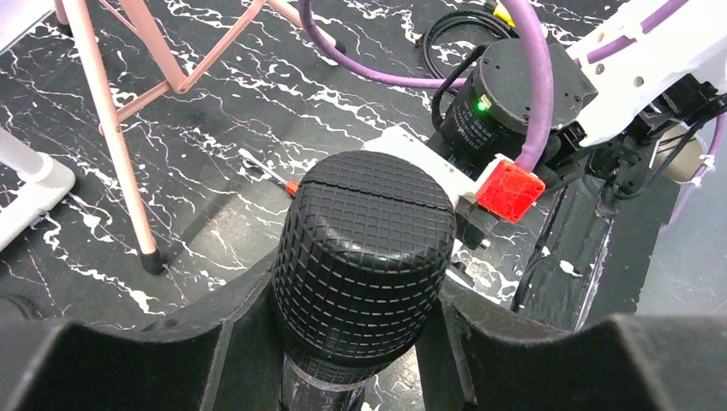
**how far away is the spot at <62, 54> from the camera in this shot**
Approximately 47.9 cm.

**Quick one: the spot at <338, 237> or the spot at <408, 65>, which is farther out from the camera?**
The more distant is the spot at <408, 65>.

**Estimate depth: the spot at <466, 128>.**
Its depth is about 19.8 cm.

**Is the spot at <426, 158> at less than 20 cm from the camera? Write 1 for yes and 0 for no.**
1

